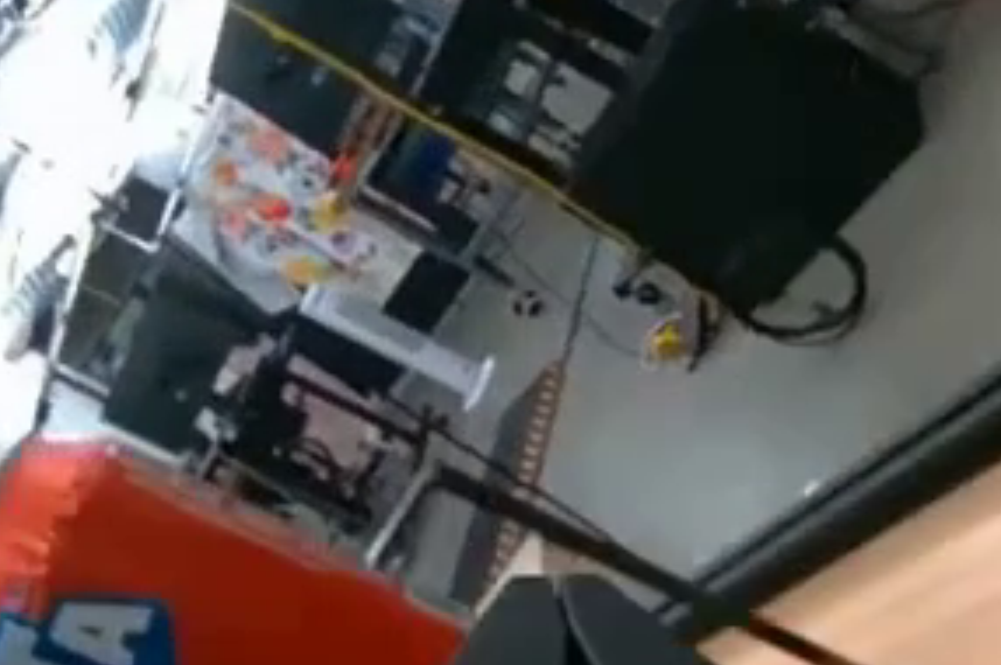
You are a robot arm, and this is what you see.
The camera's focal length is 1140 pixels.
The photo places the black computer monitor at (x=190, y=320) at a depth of 4.484 m.
